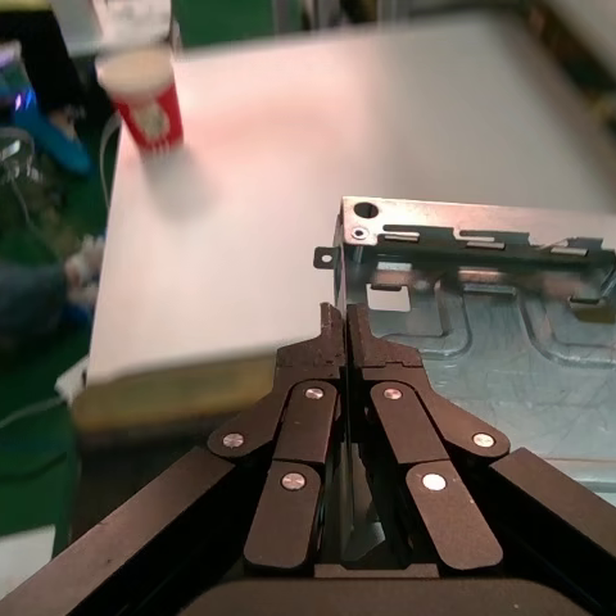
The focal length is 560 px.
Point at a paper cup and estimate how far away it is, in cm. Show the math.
Position in the image: (134, 71)
Edges: (115, 106), (175, 94)
Size in pixels = √((175 − 115)² + (106 − 94)²) = 61 px
True size ≈ 6.2 cm
Depth = focal length × true size ÷ size in pixels = 560 × 6.2 ÷ 61 = 56.9 cm
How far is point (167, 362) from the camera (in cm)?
44.2
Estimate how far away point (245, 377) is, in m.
0.373
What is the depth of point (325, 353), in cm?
13.3
